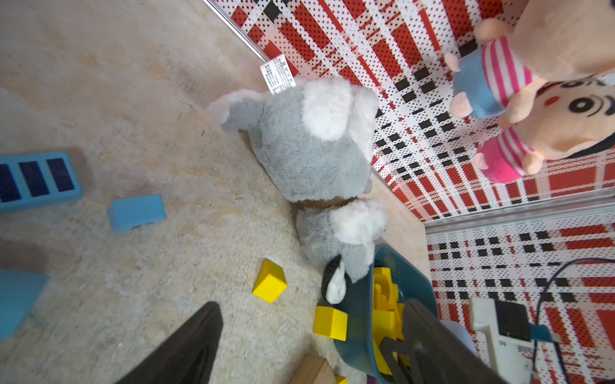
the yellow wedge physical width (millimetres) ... 33
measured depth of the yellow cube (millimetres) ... 262
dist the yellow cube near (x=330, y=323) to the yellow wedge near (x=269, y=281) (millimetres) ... 96
